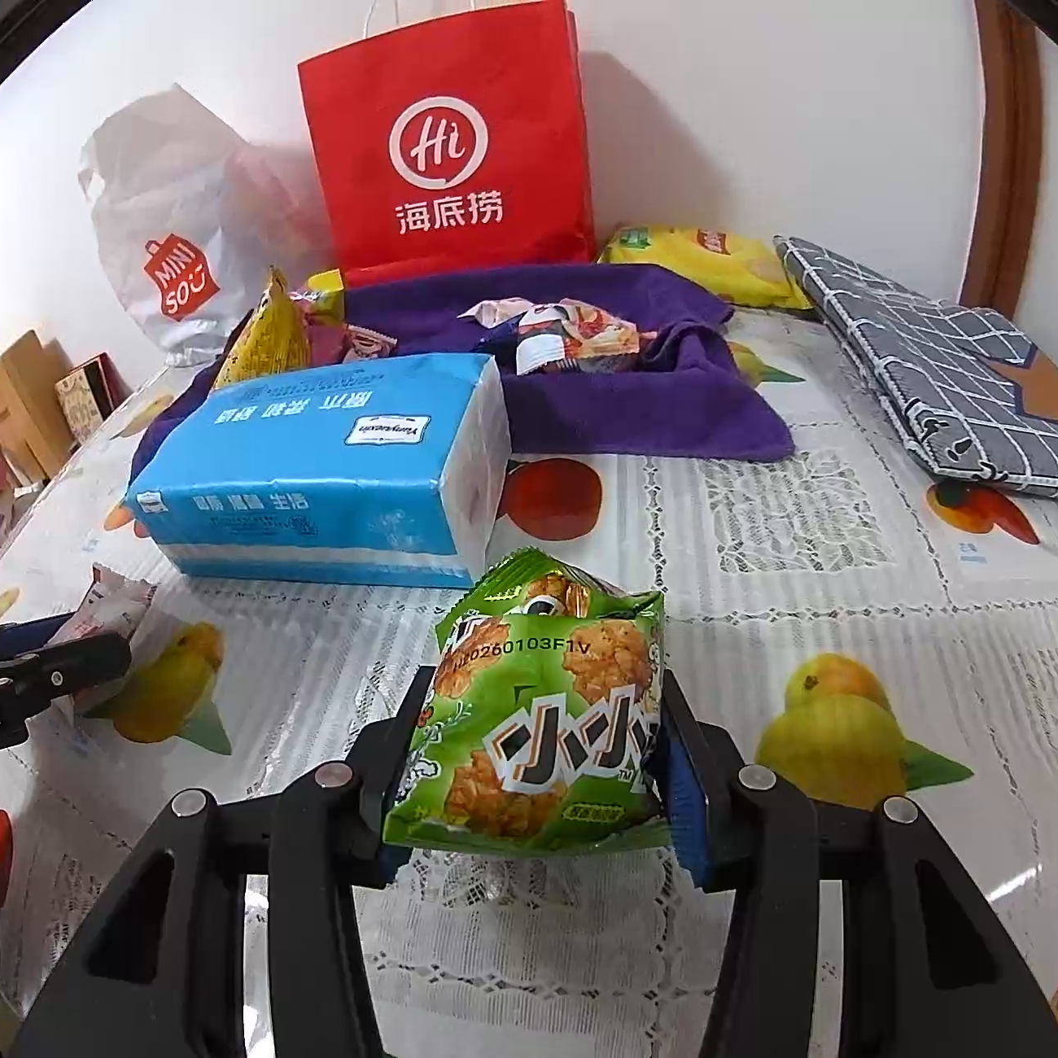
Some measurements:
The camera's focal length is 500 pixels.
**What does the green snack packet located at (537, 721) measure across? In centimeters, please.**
4.3 cm

